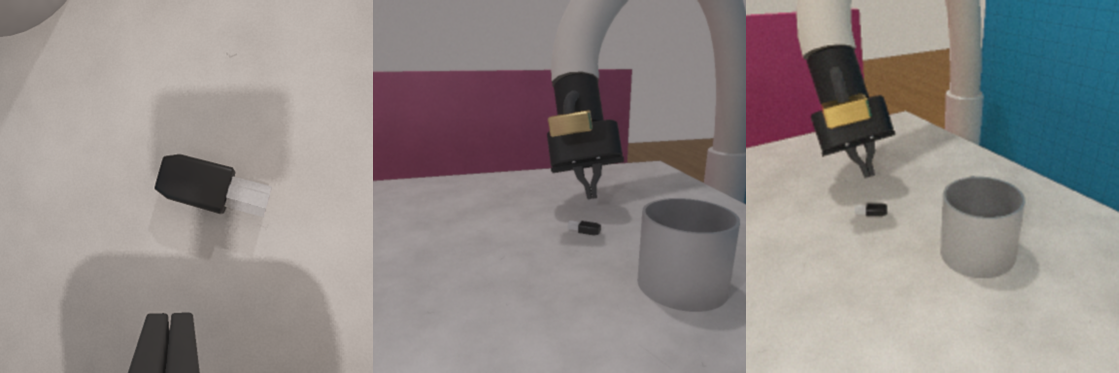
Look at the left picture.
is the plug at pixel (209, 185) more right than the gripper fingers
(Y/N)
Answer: Y
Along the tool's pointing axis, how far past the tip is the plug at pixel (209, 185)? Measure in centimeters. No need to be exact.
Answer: 4 centimeters
